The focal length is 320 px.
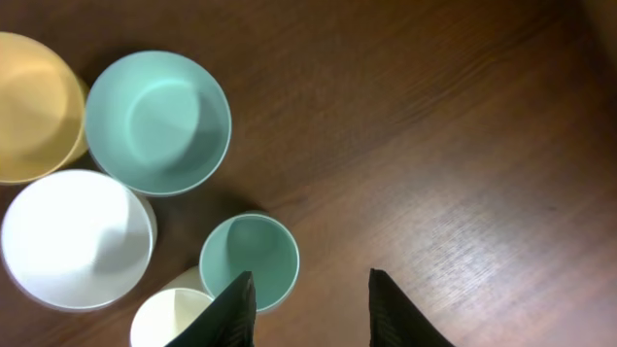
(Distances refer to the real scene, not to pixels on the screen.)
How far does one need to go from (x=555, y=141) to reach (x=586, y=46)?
0.353 feet

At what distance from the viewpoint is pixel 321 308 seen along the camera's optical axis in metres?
0.331

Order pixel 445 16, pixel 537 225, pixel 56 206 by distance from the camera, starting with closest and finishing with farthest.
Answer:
1. pixel 56 206
2. pixel 445 16
3. pixel 537 225

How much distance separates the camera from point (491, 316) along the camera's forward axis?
0.351 m

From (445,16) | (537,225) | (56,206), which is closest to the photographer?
(56,206)

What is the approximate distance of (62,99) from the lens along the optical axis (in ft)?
0.950

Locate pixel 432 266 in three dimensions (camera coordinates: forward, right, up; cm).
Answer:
(34.1, 13.4, -10.1)

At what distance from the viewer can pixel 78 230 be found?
29.7 cm

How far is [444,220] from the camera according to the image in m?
0.339

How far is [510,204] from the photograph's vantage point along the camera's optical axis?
34.5 cm

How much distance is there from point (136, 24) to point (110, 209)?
0.178 meters

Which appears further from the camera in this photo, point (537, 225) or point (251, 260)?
point (537, 225)

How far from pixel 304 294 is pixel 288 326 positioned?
1.50 inches

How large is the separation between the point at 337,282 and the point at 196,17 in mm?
300

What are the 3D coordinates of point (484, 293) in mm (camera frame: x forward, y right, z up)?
(348, 195, -132)

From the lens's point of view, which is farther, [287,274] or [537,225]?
[537,225]

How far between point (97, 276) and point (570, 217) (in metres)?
0.502

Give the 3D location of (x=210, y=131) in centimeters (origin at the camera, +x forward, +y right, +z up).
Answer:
(30.5, -9.5, 4.1)

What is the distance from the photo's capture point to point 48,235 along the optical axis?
0.282m

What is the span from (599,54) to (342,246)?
0.350 m

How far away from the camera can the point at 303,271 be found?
1.072 ft

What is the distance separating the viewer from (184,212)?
1.017 ft

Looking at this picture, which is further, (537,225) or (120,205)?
(537,225)
